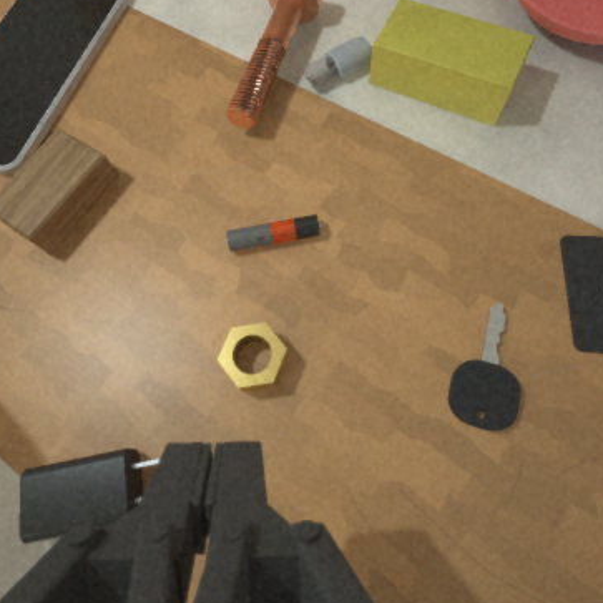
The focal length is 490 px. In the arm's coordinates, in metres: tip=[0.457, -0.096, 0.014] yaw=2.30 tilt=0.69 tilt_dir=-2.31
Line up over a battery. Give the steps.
Battery: at (273, 233)
Spot straight below the gripper: (255, 464)
Error right in the image ≈ 0.010 m
Error up in the image ≈ 0.100 m
Image right, in the arm's axes = (cos(yaw), sin(yaw)) = (cos(2.30), sin(2.30)) = (-0.666, 0.746)
Image up, in the arm's axes = (-sin(yaw), cos(yaw)) = (-0.746, -0.666)
Move = error right × image right + error up × image up = 0.010 × (-0.666, 0.746) + 0.100 × (-0.746, -0.666) = (-0.081, -0.059) m
Target = tip + move = (0.457, -0.096) + (-0.081, -0.059) = (0.376, -0.155) m
Length of the move = √((-0.081)² + (-0.059)²) = 0.100 m
Lined up before moving (within 0.02 m)? 0.100 ≥ 0.02, so no
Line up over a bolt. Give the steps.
Bolt: at (293, 4)
Spot straight below the gripper: (255, 464)
Error right in the image ≈ 0.024 m
Error up in the image ≈ 0.231 m
Image right, in the arm's axes = (cos(yaw), sin(yaw)) = (cos(2.30), sin(2.30)) = (-0.666, 0.746)
Image up, in the arm's axes = (-sin(yaw), cos(yaw)) = (-0.746, -0.666)
Move = error right × image right + error up × image up = 0.024 × (-0.666, 0.746) + 0.231 × (-0.746, -0.666) = (-0.188, -0.136) m
Target = tip + move = (0.457, -0.096) + (-0.188, -0.136) = (0.269, -0.232) m
Length of the move = √((-0.188)² + (-0.136)²) = 0.232 m
Lined up before moving (within 0.02 m)? 0.232 ≥ 0.02, so no
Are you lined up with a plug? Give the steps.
Plug: at (78, 494)
Spot straight below the gripper: (255, 464)
Error right in the image ≈ -0.067 m
Error up in the image ≈ -0.010 m
Image right, in the arm's axes = (cos(yaw), sin(yaw)) = (cos(2.30), sin(2.30)) = (-0.666, 0.746)
Image up, in the arm's axes = (-sin(yaw), cos(yaw)) = (-0.746, -0.666)
Move = error right × image right + error up × image up = -0.067 × (-0.666, 0.746) + (-0.010) × (-0.746, -0.666) = (0.052, -0.043) m
Target = tip + move = (0.457, -0.096) + (0.052, -0.043) = (0.509, -0.139) m
Length of the move = √(0.052² + (-0.043)²) = 0.067 m
Lined up (within 0.02 m)? 0.067 ≥ 0.02, so no
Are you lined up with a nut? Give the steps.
Nut: at (236, 348)
Spot straight below the gripper: (255, 464)
Error right in the image ≈ -0.007 m
Error up in the image ≈ 0.046 m
Image right, in the arm's axes = (cos(yaw), sin(yaw)) = (cos(2.30), sin(2.30)) = (-0.666, 0.746)
Image up, in the arm's axes = (-sin(yaw), cos(yaw)) = (-0.746, -0.666)
Move = error right × image right + error up × image up = -0.007 × (-0.666, 0.746) + 0.046 × (-0.746, -0.666) = (-0.030, -0.036) m
Target = tip + move = (0.457, -0.096) + (-0.030, -0.036) = (0.427, -0.132) m
Length of the move = √((-0.030)² + (-0.036)²) = 0.047 m
Lined up (within 0.02 m)? 0.047 ≥ 0.02, so no
